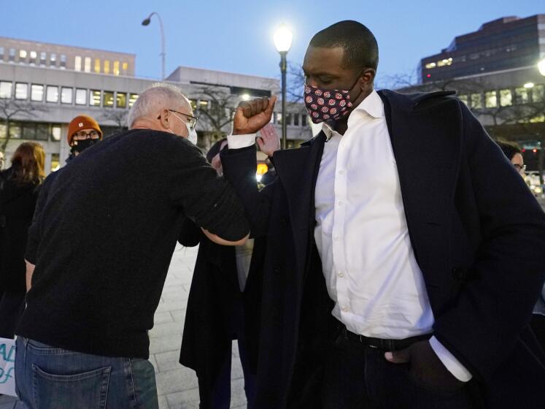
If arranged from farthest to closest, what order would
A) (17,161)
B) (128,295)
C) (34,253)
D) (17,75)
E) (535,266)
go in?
(17,75) → (17,161) → (34,253) → (128,295) → (535,266)

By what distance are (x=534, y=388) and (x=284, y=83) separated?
9.07 metres

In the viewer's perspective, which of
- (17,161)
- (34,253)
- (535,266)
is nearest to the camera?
(535,266)

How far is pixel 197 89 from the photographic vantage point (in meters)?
43.3

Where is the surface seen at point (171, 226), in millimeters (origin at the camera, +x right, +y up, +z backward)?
(-433, -95, -1672)

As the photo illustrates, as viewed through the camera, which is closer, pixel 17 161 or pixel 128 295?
pixel 128 295

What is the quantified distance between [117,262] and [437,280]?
1191mm

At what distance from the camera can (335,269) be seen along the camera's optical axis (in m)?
1.57

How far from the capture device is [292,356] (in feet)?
5.18

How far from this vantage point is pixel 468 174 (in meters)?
1.39

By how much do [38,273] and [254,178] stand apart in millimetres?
998

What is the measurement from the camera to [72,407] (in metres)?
1.47

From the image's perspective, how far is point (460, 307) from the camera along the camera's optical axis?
1.29 m

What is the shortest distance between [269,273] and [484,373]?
0.88 metres

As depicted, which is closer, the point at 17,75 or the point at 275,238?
the point at 275,238

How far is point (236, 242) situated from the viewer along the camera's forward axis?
69.5 inches

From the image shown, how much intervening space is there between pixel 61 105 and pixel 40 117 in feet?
10.8

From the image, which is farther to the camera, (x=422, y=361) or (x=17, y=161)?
(x=17, y=161)

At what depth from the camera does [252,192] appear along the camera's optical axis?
1.81m

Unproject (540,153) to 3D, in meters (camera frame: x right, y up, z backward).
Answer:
(22.78, 4.38, -33.44)

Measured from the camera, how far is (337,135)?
71.6 inches

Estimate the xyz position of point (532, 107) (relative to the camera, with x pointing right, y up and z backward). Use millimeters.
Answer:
(22536, 8366, -34000)

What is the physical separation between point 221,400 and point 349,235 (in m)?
1.56
